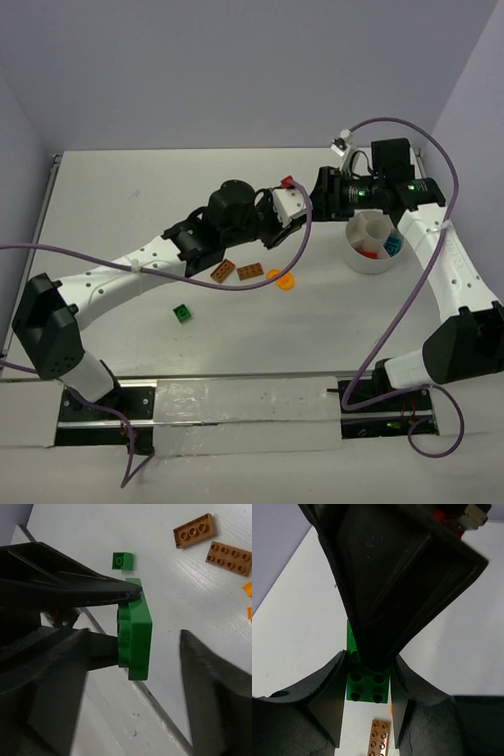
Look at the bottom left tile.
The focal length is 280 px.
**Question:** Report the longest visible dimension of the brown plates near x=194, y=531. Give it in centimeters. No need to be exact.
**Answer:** 7

